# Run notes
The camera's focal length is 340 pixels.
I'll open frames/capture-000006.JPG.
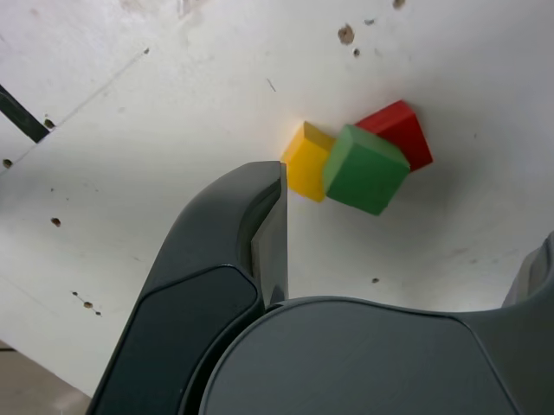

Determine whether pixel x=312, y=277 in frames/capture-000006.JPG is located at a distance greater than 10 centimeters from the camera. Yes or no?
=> Yes
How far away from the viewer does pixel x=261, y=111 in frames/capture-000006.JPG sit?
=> 26.7 centimeters.
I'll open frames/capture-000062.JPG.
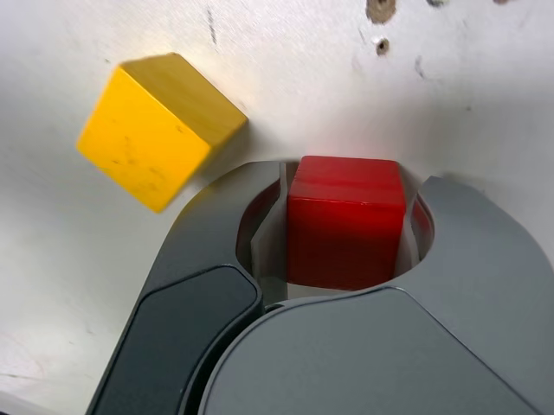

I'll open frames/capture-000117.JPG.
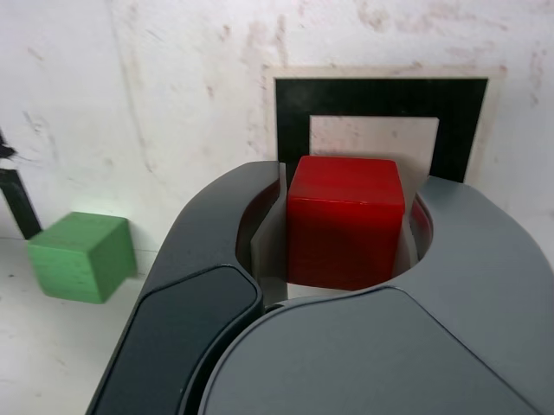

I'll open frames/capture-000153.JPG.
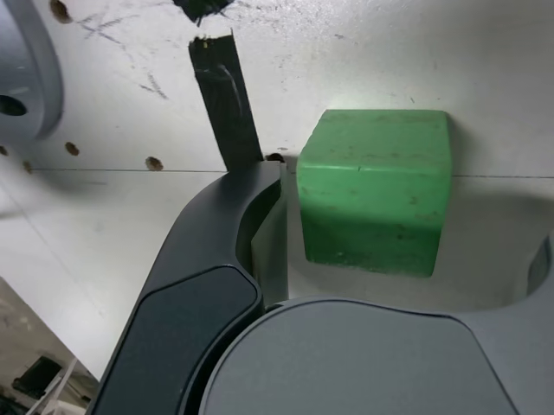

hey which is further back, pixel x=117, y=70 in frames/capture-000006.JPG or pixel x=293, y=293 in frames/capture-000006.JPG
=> It's pixel x=293, y=293 in frames/capture-000006.JPG.
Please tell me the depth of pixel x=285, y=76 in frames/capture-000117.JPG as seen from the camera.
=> Somewhere near 16.0 centimeters.
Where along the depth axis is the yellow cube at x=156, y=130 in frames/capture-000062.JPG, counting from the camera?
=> 11.0 centimeters, roughly.
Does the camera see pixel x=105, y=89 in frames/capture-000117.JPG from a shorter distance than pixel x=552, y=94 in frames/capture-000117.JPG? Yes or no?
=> No
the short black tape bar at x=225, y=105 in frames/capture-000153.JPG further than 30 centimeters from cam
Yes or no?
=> No
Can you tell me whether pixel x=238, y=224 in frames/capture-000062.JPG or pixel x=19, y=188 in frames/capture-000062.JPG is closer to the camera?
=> Pixel x=238, y=224 in frames/capture-000062.JPG is closer to the camera.
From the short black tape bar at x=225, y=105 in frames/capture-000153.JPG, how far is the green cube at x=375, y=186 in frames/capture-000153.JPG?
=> 7.1 centimeters
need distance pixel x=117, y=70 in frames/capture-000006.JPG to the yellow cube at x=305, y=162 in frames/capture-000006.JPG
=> 16.2 centimeters
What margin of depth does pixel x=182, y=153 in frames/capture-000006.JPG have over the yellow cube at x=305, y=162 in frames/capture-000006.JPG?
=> Around 4.3 centimeters, I think.
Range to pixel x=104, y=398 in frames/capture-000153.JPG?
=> Looks like 5.6 centimeters.
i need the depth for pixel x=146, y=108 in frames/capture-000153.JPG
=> The depth is 14.1 centimeters.
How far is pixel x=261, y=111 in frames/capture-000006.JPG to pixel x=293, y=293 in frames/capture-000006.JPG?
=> About 19.6 centimeters apart.
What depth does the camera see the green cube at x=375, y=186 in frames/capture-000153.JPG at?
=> About 8.4 centimeters from the camera.
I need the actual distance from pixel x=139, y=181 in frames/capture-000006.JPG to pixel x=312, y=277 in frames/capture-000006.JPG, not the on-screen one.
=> ~19.3 centimeters
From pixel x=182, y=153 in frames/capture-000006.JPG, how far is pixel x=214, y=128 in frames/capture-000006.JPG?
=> Roughly 3.8 centimeters.
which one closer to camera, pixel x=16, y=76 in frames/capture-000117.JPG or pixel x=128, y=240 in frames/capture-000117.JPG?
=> Pixel x=16, y=76 in frames/capture-000117.JPG is closer.
